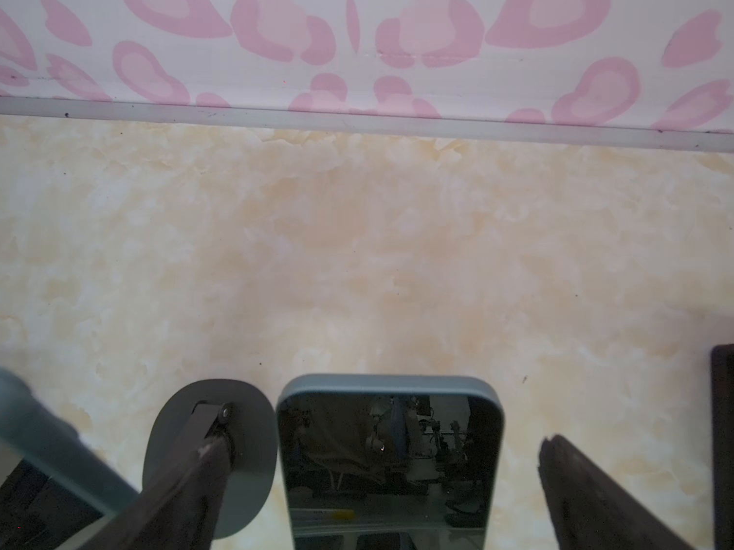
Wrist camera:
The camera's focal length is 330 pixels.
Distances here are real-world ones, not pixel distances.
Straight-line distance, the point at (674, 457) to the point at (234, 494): 10 in.
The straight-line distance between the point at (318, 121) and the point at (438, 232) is 6 in.
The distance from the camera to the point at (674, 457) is 7 in.
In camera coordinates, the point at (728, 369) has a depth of 7 in.
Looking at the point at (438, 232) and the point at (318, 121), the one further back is the point at (318, 121).
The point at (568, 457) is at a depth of 3 in.
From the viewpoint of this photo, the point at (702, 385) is 8 in away.
